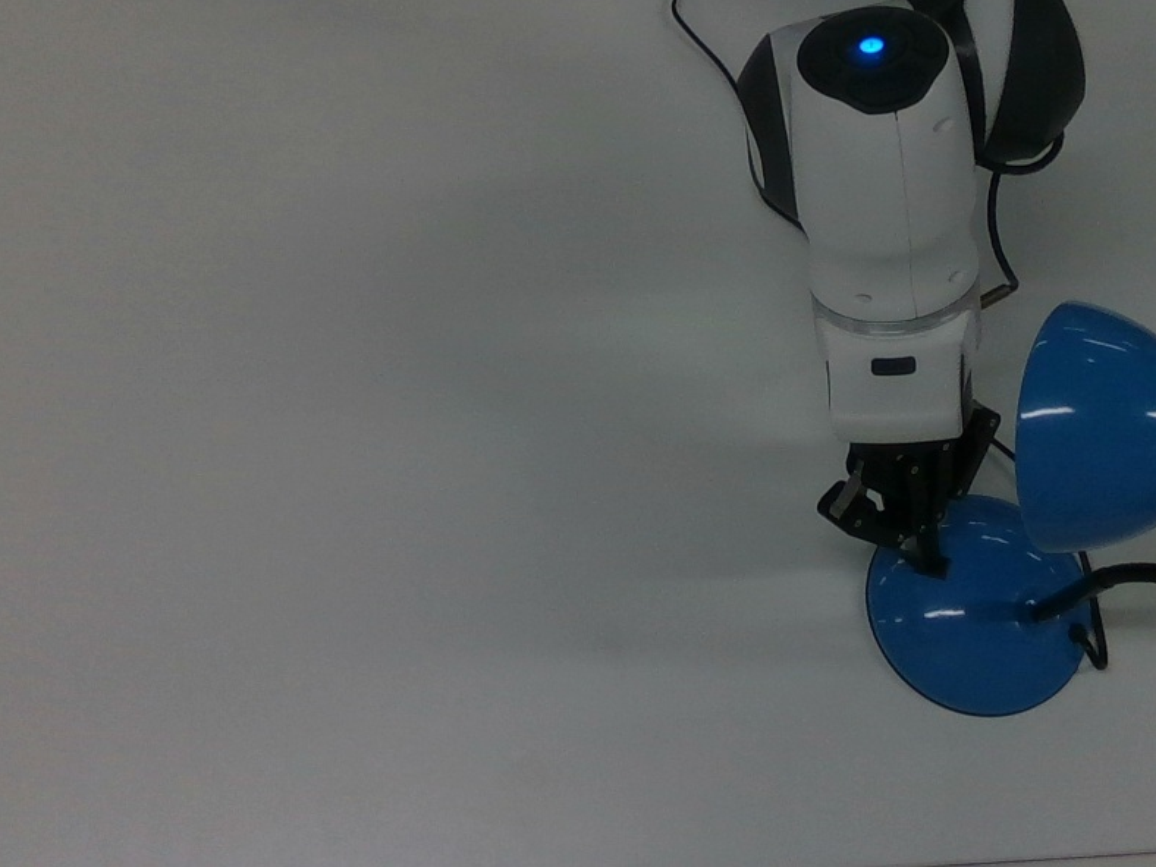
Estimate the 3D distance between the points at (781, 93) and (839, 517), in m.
0.24
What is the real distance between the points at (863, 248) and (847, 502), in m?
0.18
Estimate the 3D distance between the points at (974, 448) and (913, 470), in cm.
6.2
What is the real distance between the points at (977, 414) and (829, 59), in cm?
27.7
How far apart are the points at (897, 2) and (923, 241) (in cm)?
15.0
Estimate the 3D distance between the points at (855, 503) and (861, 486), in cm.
1.2
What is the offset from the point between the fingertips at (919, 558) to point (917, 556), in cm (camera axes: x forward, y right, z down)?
-1.5, -0.4, -0.3
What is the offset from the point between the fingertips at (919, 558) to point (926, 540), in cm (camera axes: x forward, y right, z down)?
-2.4, 0.0, -1.5
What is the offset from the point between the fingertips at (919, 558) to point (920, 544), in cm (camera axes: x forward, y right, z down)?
-2.7, -0.4, -1.3
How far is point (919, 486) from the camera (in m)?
0.76
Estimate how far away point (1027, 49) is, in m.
0.67
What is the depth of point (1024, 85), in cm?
66.8
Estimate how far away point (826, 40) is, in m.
0.60
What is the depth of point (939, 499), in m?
0.79
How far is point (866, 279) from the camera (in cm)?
63.8
